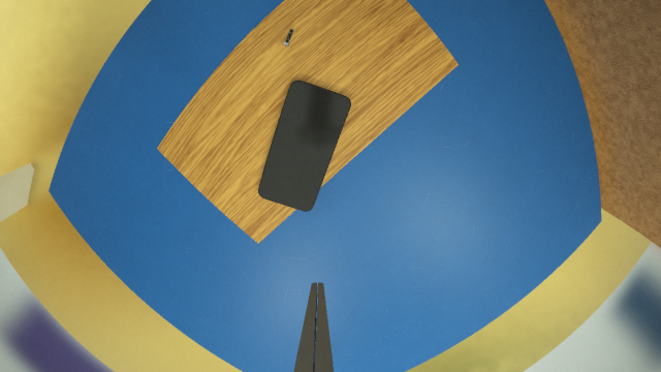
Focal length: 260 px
Question: Give me the direct distance from the bolt at 288,38 to the phone at 303,145. [centimeters]
Answer: 13.3 centimeters

Question: Give me the direct distance from the spot at 443,54 to the spot at 469,289. [centimeters]
Answer: 41.9 centimeters

Question: Give me the direct distance from the spot at 111,306 to the spot at 557,70. [centimeters]
Answer: 310.5 centimeters

Question: Give me the direct distance from the spot at 200,278 to the spot at 618,120. [centimeters]
Answer: 83.4 centimeters

Question: Distance from camera to the phone at 303,145: does it exceed 20 centimeters?
Answer: yes

Question: what depth is the bolt at 288,38 at
[centimeters]
Answer: 27.6 centimeters

Question: The spot at 557,70 — depth? [centimeters]
Answer: 29.3 centimeters

Question: Find the depth of the spot at 200,278. [centimeters]
Answer: 40.3 centimeters

